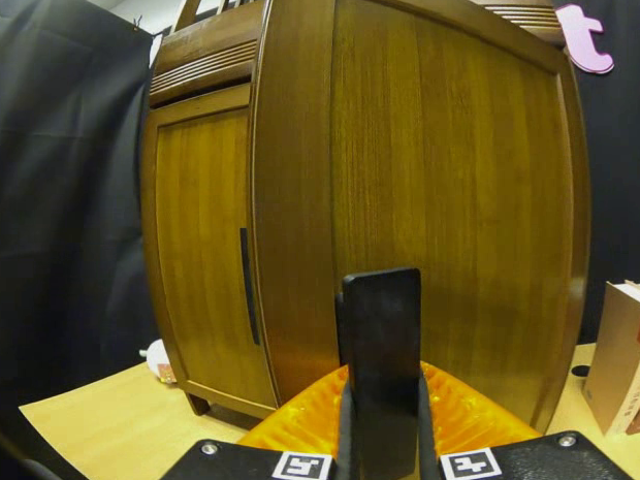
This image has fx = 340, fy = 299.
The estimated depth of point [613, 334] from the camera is 13 inches.
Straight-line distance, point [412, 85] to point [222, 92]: 11 inches.
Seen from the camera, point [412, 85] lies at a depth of 6 inches.
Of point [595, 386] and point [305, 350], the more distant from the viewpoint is point [595, 386].
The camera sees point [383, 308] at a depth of 5 inches.
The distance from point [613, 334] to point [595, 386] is 5 inches.
